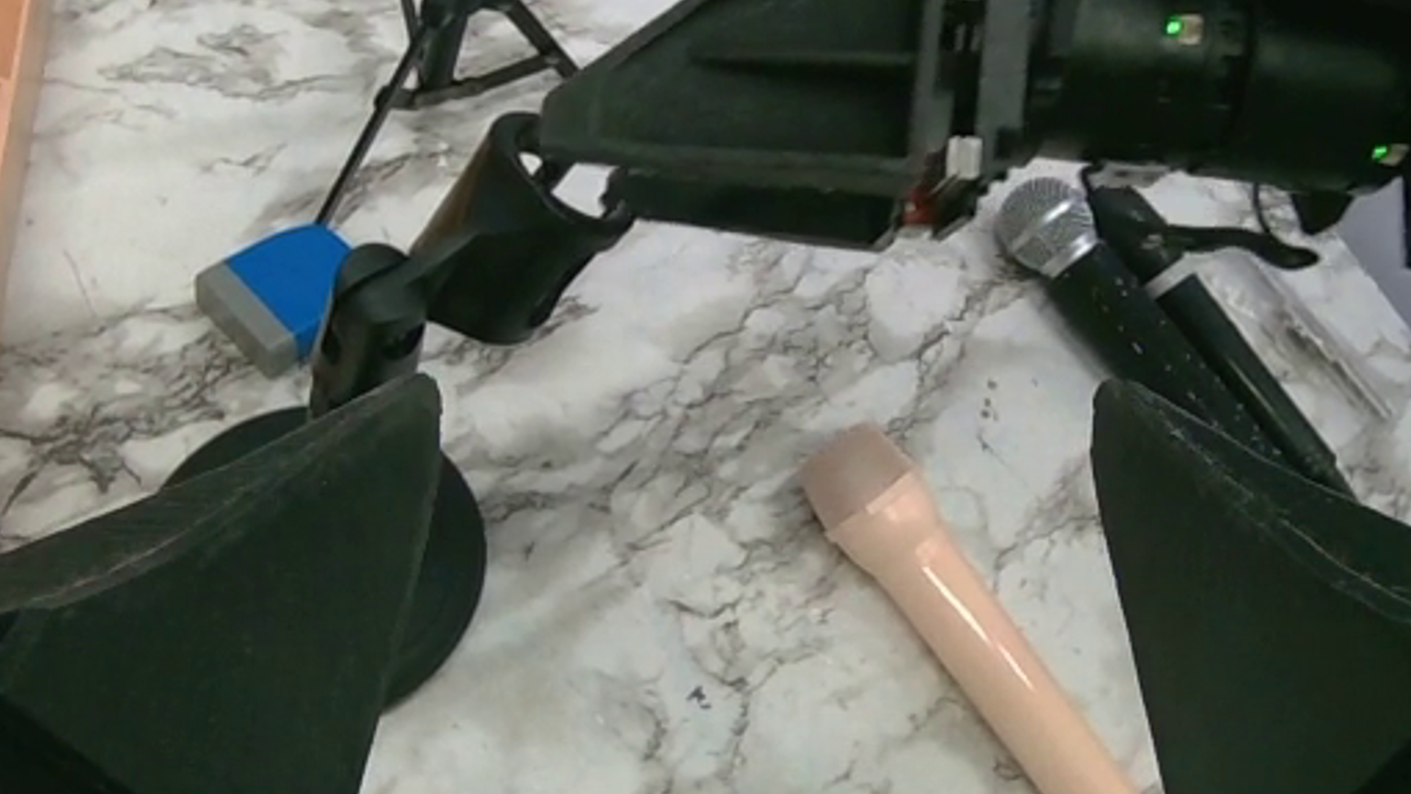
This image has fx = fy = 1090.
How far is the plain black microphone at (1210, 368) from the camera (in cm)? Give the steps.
Real span ≈ 23.1 cm
Edges: (1003, 211), (1333, 462)
Span in pixels = sqrt((1333 - 1003)^2 + (462 - 211)^2) = 415 px
Depth = focal length * real span / span in pixels = 1090 * 23.1 / 415 = 60.7 cm
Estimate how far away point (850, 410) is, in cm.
51.2
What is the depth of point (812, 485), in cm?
45.4
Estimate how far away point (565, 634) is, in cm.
40.2
